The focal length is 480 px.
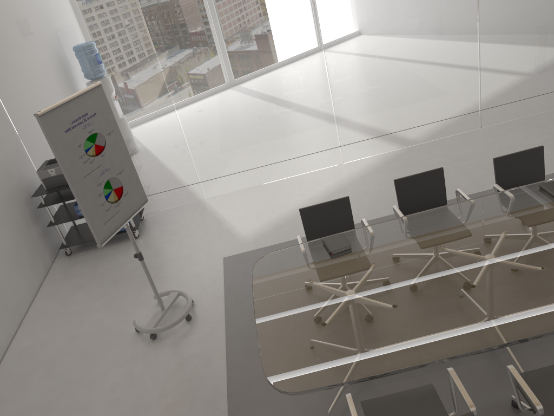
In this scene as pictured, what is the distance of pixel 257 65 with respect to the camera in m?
5.63

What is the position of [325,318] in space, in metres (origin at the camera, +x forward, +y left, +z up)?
(2.85, -0.29, -0.65)

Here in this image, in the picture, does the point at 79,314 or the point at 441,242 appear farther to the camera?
the point at 79,314

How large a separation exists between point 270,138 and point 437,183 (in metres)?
2.60

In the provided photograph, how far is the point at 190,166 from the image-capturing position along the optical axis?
6.11 meters

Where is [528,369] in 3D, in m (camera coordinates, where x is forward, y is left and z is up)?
(3.08, -1.62, -1.03)

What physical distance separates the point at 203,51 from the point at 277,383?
13.5ft

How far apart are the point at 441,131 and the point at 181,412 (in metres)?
4.73

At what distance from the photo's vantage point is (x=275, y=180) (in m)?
6.34

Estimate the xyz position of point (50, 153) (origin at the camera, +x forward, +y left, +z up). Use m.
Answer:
(5.83, 2.76, 0.67)

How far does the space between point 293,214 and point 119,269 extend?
6.62 feet

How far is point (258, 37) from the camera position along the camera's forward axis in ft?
18.0

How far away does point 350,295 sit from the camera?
2.98 m

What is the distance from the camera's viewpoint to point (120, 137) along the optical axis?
3818 mm

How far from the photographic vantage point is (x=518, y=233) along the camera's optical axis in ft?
10.3

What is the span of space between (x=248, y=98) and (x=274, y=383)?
3988mm

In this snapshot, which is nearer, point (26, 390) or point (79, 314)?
point (26, 390)

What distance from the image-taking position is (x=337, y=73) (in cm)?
579

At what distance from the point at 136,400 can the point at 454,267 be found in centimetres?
248

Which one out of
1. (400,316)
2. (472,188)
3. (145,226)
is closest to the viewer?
(400,316)

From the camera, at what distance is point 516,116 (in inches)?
249

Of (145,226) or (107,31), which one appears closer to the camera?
(107,31)

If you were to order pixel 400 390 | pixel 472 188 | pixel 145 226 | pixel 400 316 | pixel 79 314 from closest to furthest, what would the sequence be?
pixel 400 316, pixel 400 390, pixel 79 314, pixel 472 188, pixel 145 226
